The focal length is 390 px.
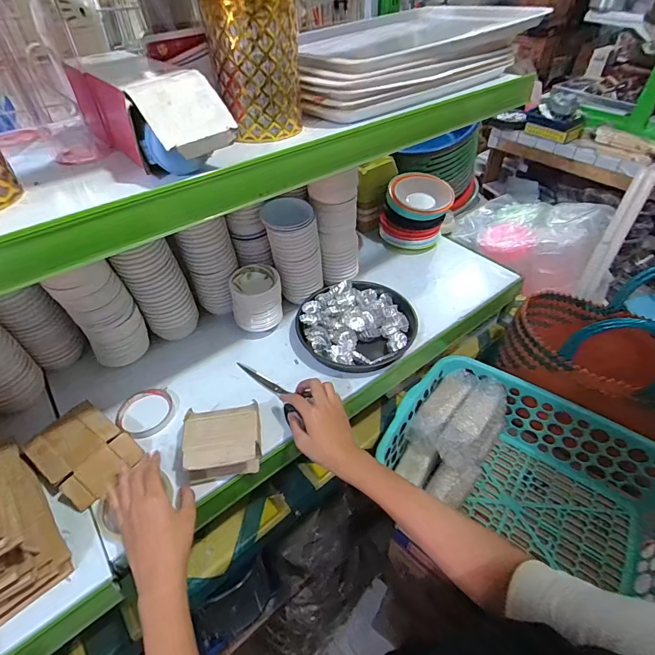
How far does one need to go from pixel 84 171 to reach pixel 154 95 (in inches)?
5.24

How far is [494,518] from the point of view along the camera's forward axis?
699 millimetres

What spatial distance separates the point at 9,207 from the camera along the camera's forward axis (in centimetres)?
35.8

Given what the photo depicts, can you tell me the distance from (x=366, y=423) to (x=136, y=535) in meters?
0.442

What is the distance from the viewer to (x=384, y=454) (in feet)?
2.269

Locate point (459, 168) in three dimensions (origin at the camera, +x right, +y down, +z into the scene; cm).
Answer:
(39.6, -47.8, 117.1)

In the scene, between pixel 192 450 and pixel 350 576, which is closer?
pixel 192 450

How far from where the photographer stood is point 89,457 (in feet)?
1.725

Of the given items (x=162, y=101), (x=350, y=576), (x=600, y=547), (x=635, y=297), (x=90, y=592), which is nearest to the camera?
(x=162, y=101)

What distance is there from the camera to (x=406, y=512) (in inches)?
18.79

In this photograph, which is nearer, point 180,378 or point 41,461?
point 41,461

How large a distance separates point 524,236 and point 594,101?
1.467m

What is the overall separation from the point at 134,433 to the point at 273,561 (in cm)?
50.9

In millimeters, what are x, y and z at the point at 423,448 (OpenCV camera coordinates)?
(178, 226, 724)

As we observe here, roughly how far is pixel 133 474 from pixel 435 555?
379 mm

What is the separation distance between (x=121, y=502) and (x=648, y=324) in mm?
728

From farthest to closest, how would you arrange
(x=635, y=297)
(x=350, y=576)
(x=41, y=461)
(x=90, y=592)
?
(x=635, y=297) > (x=350, y=576) > (x=41, y=461) > (x=90, y=592)

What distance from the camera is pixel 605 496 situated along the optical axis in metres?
0.715

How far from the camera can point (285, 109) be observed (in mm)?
456

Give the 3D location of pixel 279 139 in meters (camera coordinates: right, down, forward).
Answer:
(-0.057, -0.226, 0.467)

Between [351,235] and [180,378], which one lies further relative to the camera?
[351,235]

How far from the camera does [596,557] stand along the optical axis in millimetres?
651

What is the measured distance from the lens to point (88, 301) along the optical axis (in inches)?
22.85
